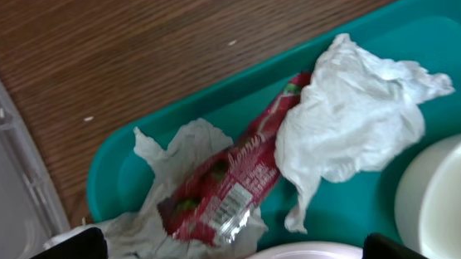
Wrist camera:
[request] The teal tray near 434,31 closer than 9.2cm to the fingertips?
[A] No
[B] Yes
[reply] [A] No
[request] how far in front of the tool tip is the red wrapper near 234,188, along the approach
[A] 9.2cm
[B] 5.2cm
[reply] [B] 5.2cm
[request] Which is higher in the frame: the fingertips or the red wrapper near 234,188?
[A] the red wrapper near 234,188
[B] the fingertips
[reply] [A] the red wrapper near 234,188
